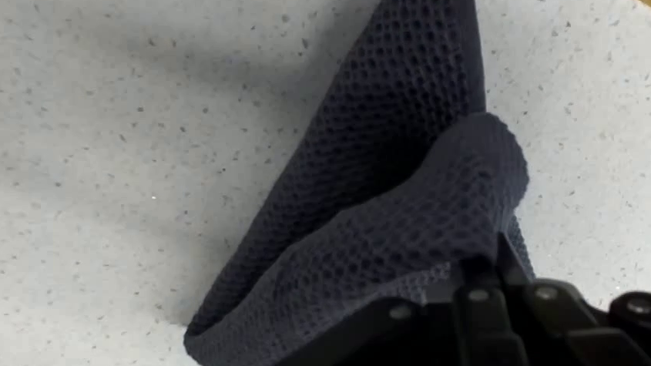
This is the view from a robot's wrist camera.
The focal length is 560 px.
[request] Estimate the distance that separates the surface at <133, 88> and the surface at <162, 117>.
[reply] 1.6 cm.
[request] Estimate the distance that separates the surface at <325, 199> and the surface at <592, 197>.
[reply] 13.6 cm.
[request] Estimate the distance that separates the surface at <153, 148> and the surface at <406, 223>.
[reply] 13.8 cm.
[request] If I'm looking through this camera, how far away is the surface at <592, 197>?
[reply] 26.4 cm.
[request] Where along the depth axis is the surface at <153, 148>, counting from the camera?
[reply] 25.4 cm.
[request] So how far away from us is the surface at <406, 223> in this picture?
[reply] 15.9 cm.
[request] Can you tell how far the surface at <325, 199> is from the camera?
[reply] 22.5 cm.
